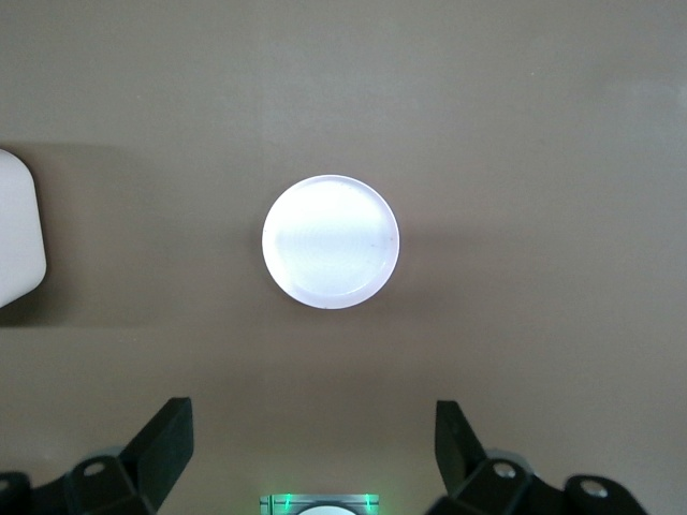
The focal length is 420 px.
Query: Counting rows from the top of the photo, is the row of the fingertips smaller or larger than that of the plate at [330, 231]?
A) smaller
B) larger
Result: B) larger
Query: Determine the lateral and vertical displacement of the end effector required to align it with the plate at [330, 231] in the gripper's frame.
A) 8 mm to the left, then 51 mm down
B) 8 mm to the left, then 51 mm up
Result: B) 8 mm to the left, then 51 mm up
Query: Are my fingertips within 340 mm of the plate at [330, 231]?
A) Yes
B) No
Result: B) No
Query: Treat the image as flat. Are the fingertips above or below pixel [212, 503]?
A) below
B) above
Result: B) above
